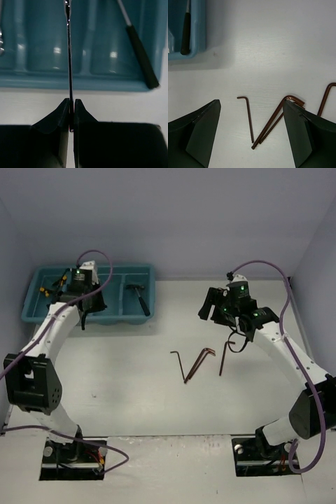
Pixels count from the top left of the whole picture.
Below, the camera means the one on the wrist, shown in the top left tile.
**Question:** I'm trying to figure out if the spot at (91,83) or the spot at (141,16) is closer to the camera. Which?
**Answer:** Checking the spot at (91,83) against the spot at (141,16), the one with less depth is the spot at (91,83).

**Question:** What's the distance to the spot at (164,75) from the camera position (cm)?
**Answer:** The estimated depth of the spot at (164,75) from the camera is 36.7 cm.

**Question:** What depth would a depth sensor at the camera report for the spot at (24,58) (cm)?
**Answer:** The spot at (24,58) lies at roughly 24.1 cm from the camera.

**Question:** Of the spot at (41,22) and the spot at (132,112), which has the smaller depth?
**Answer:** In the depth comparison of the spot at (41,22) and the spot at (132,112), the closer one is the spot at (41,22).

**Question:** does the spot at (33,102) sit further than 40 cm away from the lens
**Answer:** No.

